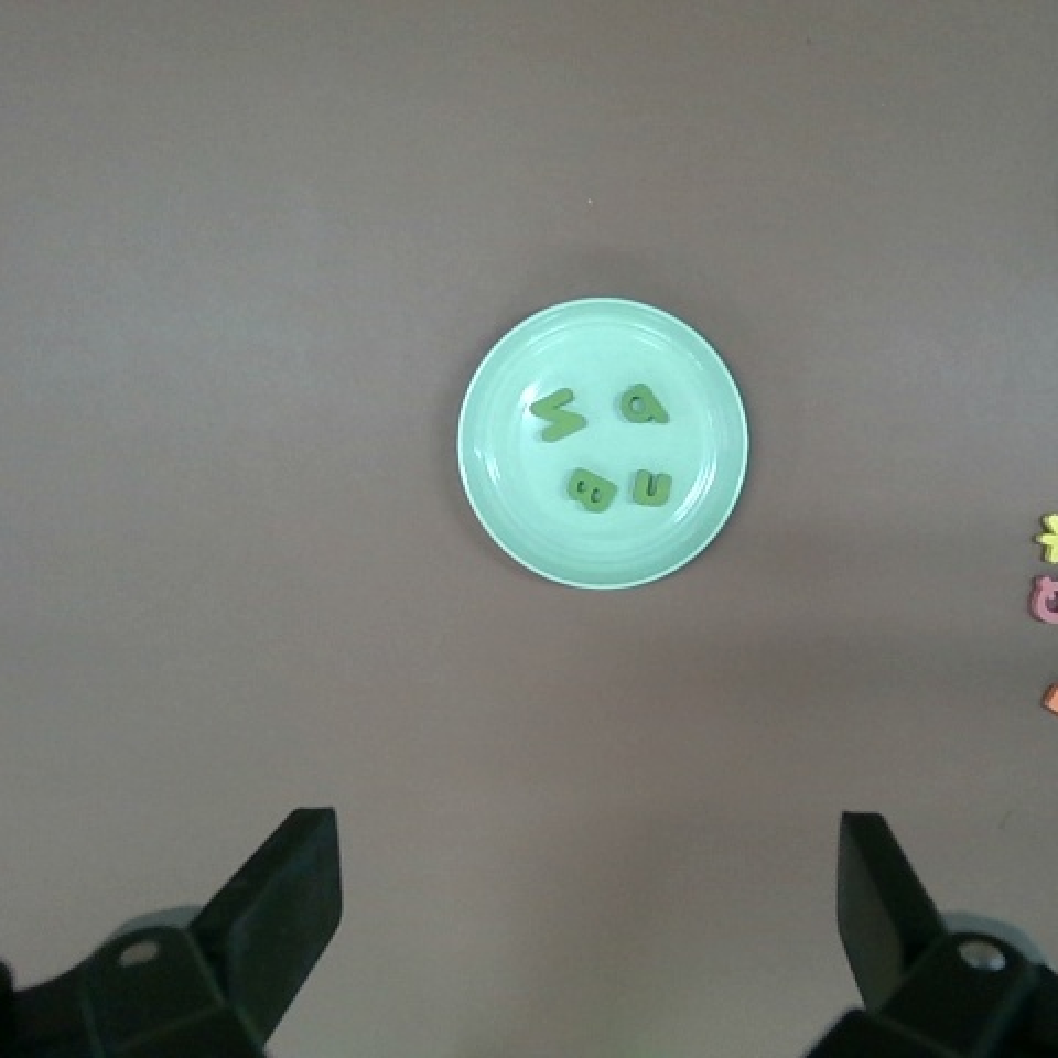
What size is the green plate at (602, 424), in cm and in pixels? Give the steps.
Real size ≈ 19.9 cm
Edges: (602, 298), (602, 587)
Size in pixels = 587 - 298 = 289 px
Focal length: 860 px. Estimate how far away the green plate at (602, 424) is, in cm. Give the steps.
Distance = focal length · real size / size in pixels = 860 · 19.9 / 289 = 59.2 cm
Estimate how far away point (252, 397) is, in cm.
58.9
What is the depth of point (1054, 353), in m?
0.634
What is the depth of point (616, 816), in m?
0.653
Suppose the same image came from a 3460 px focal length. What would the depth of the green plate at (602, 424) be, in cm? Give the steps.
Distance = focal length · real size / size in pixels = 3460 · 19.9 / 289 = 238.2 cm
